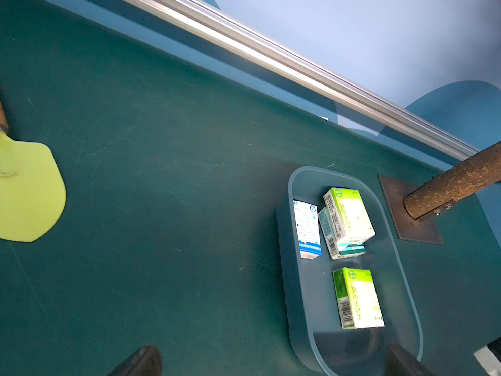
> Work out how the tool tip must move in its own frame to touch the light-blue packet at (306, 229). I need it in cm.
right: 4.4 centimetres; down: 6.5 centimetres; forward: 19.7 centimetres
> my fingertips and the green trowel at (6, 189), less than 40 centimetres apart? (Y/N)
Y
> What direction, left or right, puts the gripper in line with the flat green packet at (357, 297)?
right
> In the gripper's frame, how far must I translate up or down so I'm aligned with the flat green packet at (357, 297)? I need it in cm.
down: 13.1 centimetres
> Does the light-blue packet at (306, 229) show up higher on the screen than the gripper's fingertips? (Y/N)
Y
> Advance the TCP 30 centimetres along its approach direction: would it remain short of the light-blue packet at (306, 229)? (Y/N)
N
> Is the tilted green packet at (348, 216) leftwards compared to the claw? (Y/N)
N
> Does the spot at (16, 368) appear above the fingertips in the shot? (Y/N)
N
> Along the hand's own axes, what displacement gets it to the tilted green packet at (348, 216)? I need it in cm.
right: 10.2 centimetres; down: 5.3 centimetres; forward: 20.8 centimetres
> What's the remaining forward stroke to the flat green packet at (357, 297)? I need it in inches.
5.9 inches
